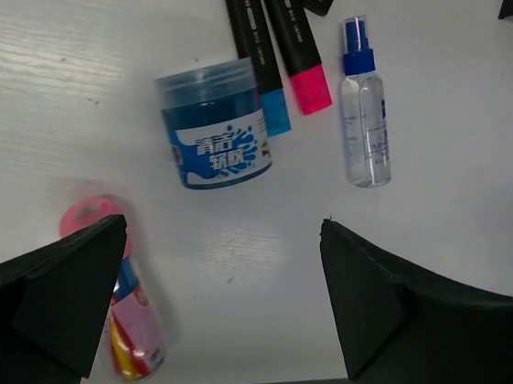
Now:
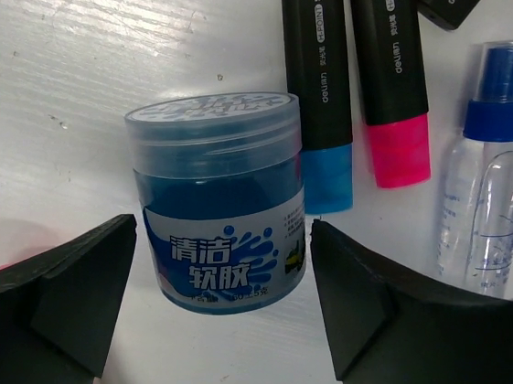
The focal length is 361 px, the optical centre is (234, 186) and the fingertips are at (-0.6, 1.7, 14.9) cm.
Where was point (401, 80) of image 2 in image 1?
[303, 46]
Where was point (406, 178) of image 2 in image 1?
[318, 105]
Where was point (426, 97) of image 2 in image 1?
[318, 54]
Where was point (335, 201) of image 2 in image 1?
[279, 126]
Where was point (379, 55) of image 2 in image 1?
[288, 33]
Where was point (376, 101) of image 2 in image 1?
[291, 60]
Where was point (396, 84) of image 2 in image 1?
[300, 49]
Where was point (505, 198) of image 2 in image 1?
[374, 106]
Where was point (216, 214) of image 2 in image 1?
[220, 119]
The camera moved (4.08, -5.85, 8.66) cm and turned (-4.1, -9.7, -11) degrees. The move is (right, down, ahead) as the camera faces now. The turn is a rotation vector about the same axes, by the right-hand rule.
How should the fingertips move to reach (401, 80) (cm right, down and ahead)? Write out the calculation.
Match in image 1: (303, 46)
Lens distortion: small
Corrected for the turn = (303, 46) rotated by (4.1, 9.7, 11) degrees = (403, 30)
Parallax in y = 30 - 80 = -50 px
Pixels from centre = 30 - 186 = -156 px
Depth = (focal length * move down - pixels from centre * move ahead) / parallax = (361 * (-5.85) - (-156) * 8.66) / (-50) = (-2111.85 - (-1350.96)) / (-50) = -760.89 / (-50) = 15.2 cm
Right of the camera = (x - centre x) * depth / focal length = (401 - 234) * 15.2 / 361 = 7.0 cm
Down from the camera = (y - centre y) * depth / focal length = (80 - 186) * 15.2 / 361 = -4.5 cm
Offset = (right, down, depth) - fingertips = (7.0, -4.5, 15.2) - (-0.6, 1.7, 14.9) = (7.6, -6.2, 0.3) cm
Between the fingers? no
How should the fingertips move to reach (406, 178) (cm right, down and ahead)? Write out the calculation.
Match in image 1: (318, 105)
Lens distortion: small
Corrected for the turn = (318, 105) rotated by (4.1, 9.7, 11) degrees = (406, 97)
Parallax in y = 97 - 178 = -81 px
Pixels from centre = 97 - 186 = -89 px
Depth = (focal length * move down - pixels from centre * move ahead) / parallax = (361 * (-5.85) - (-89) * 8.66) / (-81) = (-2111.85 - (-770.74)) / (-81) = -1341.11 / (-81) = 16.6 cm
Right of the camera = (x - centre x) * depth / focal length = (406 - 234) * 16.6 / 361 = 7.9 cm
Down from the camera = (y - centre y) * depth / focal length = (178 - 186) * 16.6 / 361 = -0.4 cm
Offset = (right, down, depth) - fingertips = (7.9, -0.4, 16.6) - (-0.6, 1.7, 14.9) = (8.5, -2.1, 1.7) cm
Between the fingers? no
